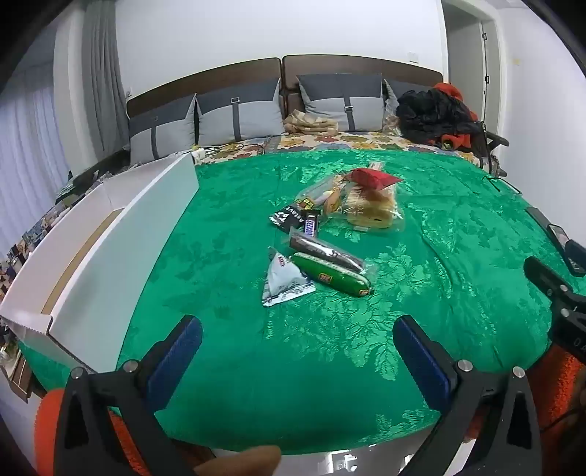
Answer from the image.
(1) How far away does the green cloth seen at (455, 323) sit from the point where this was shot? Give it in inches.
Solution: 7.6
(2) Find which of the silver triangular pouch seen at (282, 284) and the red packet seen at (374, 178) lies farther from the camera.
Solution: red packet
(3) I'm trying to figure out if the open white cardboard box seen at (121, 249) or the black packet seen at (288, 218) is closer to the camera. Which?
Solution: open white cardboard box
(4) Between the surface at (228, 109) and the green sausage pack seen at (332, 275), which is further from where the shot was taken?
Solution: surface at (228, 109)
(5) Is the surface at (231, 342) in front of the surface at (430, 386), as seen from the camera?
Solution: No.
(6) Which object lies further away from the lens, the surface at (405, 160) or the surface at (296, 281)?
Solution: surface at (405, 160)
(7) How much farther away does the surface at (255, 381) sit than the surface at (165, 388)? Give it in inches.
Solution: 4.4
